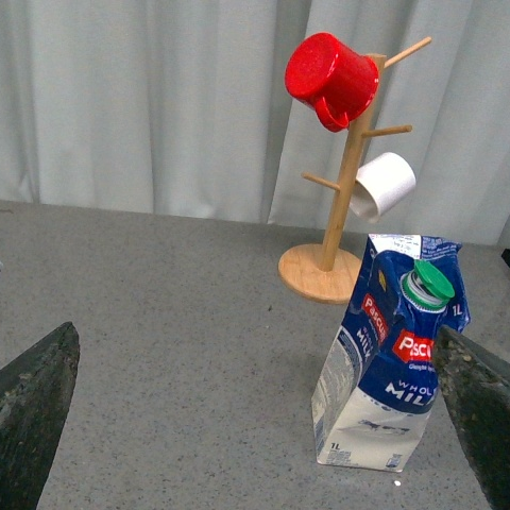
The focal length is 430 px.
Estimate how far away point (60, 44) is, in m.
0.600
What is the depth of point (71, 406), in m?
0.404
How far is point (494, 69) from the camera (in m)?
0.566
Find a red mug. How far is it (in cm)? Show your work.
Pixel: (335, 80)
Edge pixels: (299, 47), (365, 109)
Apparent size = √((365 − 299)² + (109 − 47)²) = 91 px
True size ≈ 9.2 cm
Depth = focal length × true size ÷ apparent size = 430 × 9.2 ÷ 91 = 43.5 cm
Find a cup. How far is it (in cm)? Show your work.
Pixel: (385, 180)
Edge pixels: (352, 209), (405, 160)
Apparent size = √((405 − 352)² + (209 − 160)²) = 72 px
True size ≈ 9.0 cm
Depth = focal length × true size ÷ apparent size = 430 × 9.0 ÷ 72 = 53.8 cm
